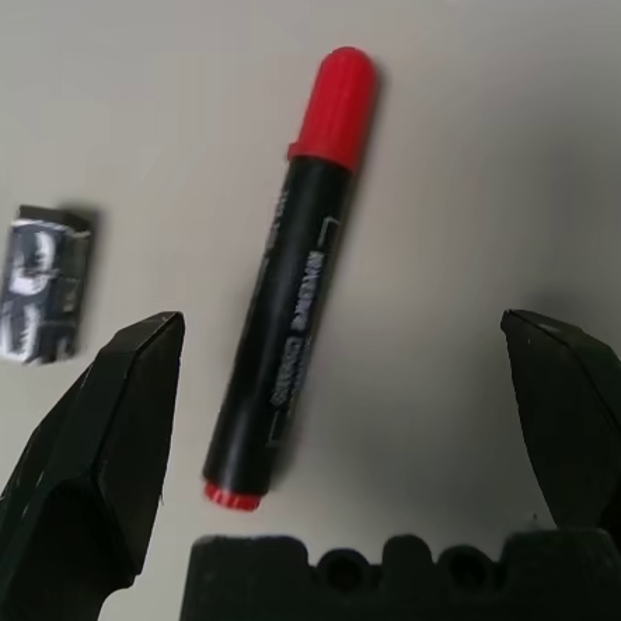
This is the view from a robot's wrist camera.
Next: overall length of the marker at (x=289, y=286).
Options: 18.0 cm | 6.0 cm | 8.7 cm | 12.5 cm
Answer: 12.5 cm
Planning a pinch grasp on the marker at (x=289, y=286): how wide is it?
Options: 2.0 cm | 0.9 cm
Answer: 2.0 cm
